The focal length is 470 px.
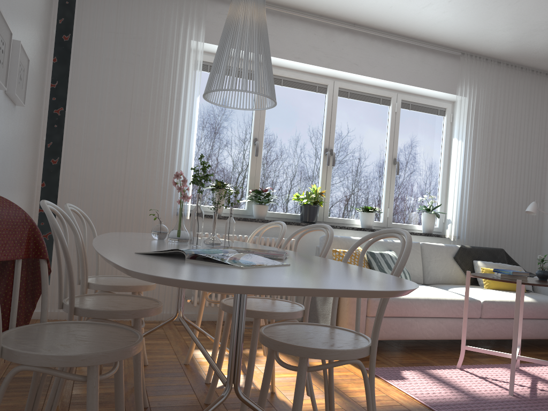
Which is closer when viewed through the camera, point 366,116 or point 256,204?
point 256,204

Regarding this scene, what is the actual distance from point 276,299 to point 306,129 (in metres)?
2.72

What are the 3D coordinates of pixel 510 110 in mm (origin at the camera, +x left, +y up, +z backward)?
(-2611, 1142, -5245)

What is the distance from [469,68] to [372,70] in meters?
1.15

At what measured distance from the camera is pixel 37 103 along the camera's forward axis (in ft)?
11.1

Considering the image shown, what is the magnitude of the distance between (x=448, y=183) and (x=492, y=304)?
6.05 feet

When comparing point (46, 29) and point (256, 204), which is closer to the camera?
point (46, 29)

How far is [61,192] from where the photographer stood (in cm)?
376

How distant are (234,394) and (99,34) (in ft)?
9.78

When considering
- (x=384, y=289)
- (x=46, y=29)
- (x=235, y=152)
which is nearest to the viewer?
(x=384, y=289)

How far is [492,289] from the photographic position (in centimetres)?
433

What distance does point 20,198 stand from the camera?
306 centimetres

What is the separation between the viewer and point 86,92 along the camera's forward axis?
150 inches

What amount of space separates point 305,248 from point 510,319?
184cm

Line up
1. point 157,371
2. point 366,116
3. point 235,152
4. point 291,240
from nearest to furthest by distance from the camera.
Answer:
1. point 157,371
2. point 291,240
3. point 235,152
4. point 366,116

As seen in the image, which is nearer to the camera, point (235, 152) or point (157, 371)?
point (157, 371)

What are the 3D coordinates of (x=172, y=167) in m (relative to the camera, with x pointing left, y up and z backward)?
(0.86, 0.39, -4.02)

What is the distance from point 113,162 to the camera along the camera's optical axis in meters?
3.88

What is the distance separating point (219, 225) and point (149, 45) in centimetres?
163

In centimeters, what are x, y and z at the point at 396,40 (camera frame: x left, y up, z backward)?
(-126, 177, -485)

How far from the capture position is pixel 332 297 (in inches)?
141

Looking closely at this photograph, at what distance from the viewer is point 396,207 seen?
5.16m

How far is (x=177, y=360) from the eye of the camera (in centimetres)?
296
